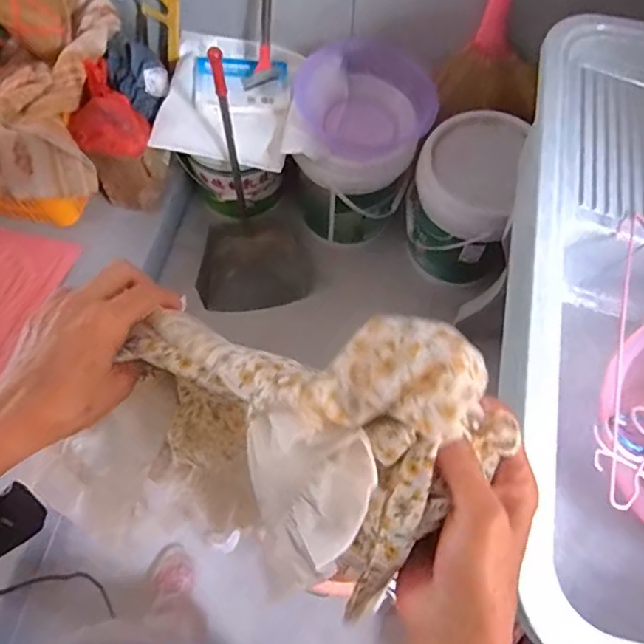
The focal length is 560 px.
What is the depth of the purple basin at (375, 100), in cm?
131.8
